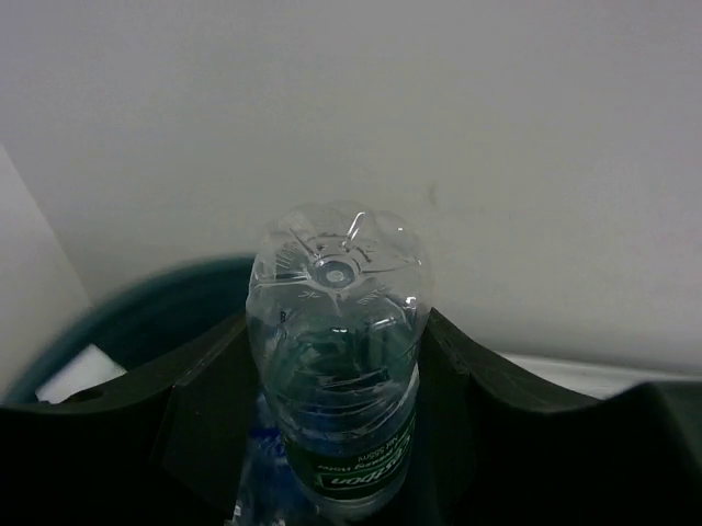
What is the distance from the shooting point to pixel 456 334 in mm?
113

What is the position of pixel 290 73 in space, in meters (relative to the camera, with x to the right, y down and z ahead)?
(-0.048, -0.139, 0.314)

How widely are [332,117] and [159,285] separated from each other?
184 mm

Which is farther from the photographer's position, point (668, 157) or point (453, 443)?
point (668, 157)

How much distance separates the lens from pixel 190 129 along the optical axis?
350 millimetres

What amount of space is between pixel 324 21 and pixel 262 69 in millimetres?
57

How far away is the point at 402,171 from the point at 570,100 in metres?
0.14

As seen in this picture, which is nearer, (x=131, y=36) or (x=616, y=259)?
(x=131, y=36)

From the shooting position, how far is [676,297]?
18.73 inches

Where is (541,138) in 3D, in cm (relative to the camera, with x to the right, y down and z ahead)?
(14.9, -10.0, 34.2)

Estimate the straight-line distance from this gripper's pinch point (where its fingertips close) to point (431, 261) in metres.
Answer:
0.32

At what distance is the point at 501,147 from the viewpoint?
34.9cm

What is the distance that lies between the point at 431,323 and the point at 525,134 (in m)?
0.27

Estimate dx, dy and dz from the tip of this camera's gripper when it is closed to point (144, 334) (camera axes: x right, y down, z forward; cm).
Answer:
(-10.6, 2.0, 8.0)

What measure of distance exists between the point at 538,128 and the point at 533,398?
31.8cm

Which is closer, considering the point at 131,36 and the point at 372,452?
the point at 372,452

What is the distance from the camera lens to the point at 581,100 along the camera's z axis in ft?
1.04

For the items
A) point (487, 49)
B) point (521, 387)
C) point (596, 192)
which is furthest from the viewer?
point (596, 192)

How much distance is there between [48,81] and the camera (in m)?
0.32

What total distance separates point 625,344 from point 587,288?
14.3 cm

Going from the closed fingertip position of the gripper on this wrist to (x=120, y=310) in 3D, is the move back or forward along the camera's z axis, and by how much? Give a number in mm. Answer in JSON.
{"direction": "forward", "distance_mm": 83}

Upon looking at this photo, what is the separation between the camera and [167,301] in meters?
0.23

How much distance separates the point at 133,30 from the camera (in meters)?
0.29

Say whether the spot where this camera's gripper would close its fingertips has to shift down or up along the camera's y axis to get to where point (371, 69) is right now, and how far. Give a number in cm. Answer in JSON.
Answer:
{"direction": "up", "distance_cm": 15.8}

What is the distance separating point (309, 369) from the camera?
12.2 centimetres

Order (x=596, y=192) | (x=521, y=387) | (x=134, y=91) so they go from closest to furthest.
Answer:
(x=521, y=387)
(x=134, y=91)
(x=596, y=192)

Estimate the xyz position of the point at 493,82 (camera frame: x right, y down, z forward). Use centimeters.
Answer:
(10.0, -13.2, 31.1)
